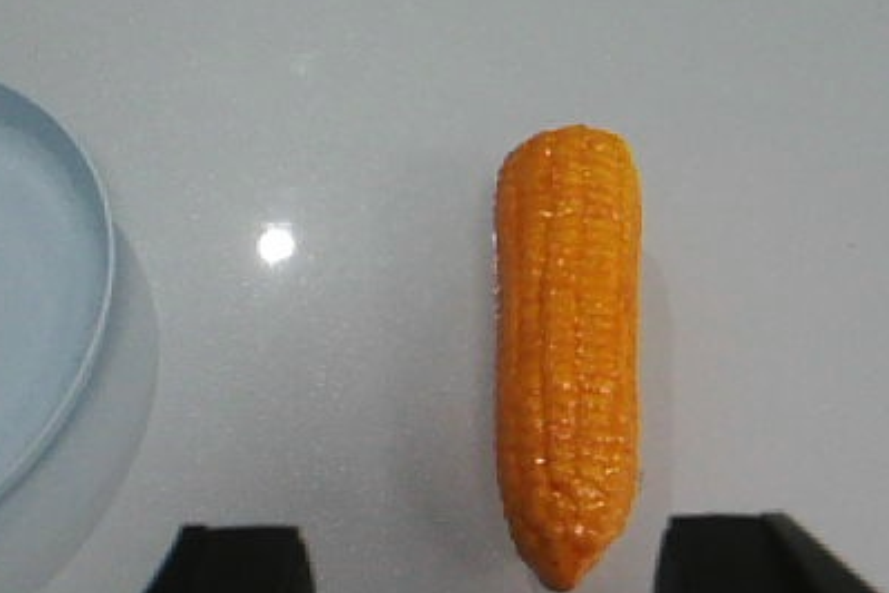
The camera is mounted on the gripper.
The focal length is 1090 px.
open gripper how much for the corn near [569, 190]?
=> 1.5 inches
